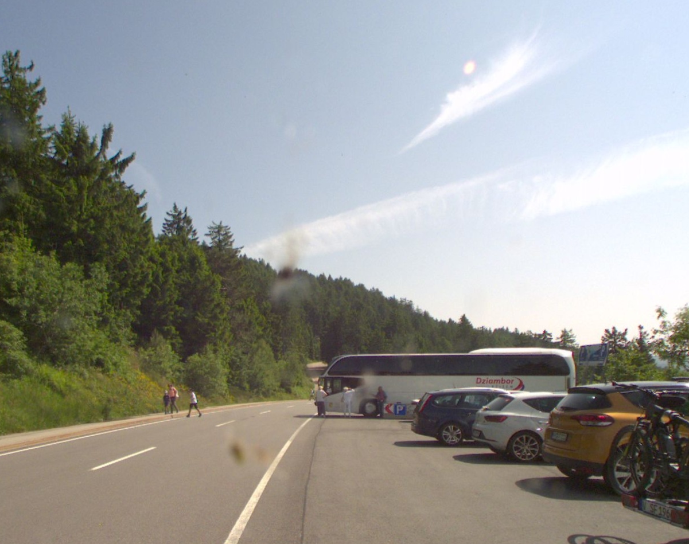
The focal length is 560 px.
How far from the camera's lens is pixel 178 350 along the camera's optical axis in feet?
171

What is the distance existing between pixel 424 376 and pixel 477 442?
1714 cm

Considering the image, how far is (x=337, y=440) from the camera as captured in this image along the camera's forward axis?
51.2 ft

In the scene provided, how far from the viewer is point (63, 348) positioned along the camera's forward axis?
25.9 meters

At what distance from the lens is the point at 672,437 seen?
555cm

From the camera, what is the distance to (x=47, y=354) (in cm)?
2748

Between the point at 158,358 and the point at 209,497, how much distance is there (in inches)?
1390

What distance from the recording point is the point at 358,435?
17.5m

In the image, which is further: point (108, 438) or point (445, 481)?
point (108, 438)

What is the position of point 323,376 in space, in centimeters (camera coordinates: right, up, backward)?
(-132, -565, -3038)

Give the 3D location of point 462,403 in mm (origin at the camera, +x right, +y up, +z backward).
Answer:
(2985, -3424, -14977)

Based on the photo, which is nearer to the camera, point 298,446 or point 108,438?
point 298,446

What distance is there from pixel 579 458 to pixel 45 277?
24.6m

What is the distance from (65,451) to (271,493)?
7.78 meters

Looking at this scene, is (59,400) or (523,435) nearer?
(523,435)

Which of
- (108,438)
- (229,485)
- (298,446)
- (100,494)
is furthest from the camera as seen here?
(108,438)

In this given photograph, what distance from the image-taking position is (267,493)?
24.1 ft

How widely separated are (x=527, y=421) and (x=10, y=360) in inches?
768

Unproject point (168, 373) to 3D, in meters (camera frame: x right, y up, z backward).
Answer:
(-16.00, -8.72, -47.45)

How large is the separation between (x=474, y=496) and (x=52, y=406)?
19.3m

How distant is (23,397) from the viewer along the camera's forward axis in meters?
19.4

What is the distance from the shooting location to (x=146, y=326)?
62.7m

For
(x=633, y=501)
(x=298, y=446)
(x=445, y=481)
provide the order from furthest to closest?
(x=298, y=446) > (x=445, y=481) > (x=633, y=501)
